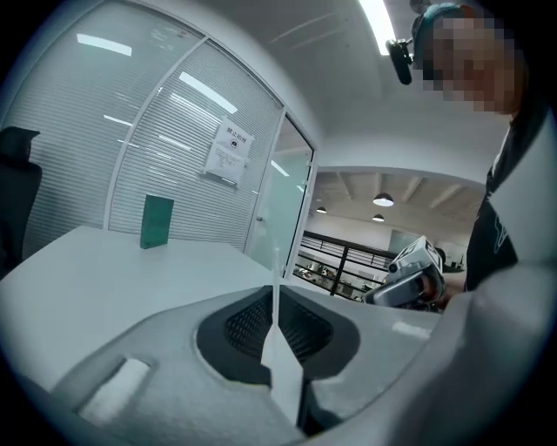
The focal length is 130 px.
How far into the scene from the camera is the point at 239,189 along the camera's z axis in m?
1.113

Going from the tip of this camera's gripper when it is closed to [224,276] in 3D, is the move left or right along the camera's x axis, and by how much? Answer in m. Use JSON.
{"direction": "left", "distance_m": 0.232}

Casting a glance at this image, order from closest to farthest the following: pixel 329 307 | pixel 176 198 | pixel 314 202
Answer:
pixel 329 307 < pixel 176 198 < pixel 314 202

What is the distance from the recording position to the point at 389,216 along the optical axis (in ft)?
14.961

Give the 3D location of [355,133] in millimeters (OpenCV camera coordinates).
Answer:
(1323, -1489, 1786)

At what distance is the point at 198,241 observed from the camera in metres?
0.844

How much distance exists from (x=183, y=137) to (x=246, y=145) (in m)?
0.527

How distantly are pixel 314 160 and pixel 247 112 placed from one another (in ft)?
4.547

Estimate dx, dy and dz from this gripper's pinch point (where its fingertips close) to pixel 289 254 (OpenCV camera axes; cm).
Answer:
(18.4, 47.6, 193.9)

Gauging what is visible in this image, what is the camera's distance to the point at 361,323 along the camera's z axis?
1.97 inches

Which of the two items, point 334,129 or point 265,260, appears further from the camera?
point 334,129

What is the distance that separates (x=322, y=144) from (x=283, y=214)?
1.513 metres

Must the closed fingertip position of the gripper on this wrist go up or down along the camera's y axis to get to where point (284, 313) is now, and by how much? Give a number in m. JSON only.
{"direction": "down", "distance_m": 0.019}

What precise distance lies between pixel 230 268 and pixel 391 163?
2.264 meters

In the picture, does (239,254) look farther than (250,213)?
No

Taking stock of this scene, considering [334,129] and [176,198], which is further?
[334,129]

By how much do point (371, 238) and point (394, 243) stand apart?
4.071ft

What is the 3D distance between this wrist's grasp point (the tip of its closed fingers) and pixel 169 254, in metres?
0.676

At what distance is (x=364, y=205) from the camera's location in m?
5.030

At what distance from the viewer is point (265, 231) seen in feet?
5.268

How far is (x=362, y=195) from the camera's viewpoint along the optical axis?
16.777ft

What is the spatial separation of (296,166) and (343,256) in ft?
4.888

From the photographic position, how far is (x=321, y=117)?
6.376 feet

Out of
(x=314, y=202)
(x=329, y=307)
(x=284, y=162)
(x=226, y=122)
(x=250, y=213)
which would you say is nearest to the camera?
(x=329, y=307)

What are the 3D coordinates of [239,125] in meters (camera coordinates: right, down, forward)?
(-0.326, -0.833, 0.972)

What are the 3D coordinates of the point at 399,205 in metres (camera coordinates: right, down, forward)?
(5.148, -0.697, 4.368)

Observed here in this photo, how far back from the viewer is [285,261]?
203.1 centimetres
